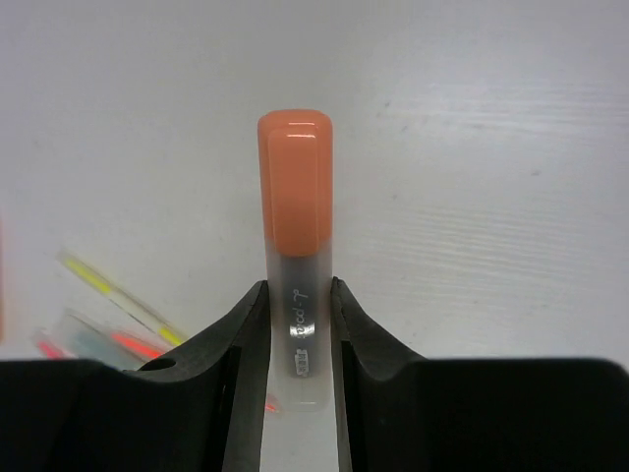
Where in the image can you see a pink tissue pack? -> not visible
Camera-to-point (464, 84) range (inches)? No need to be exact. Spell it out. -> ten inches
Give the pixel coordinates of an orange cap. -> (295, 182)
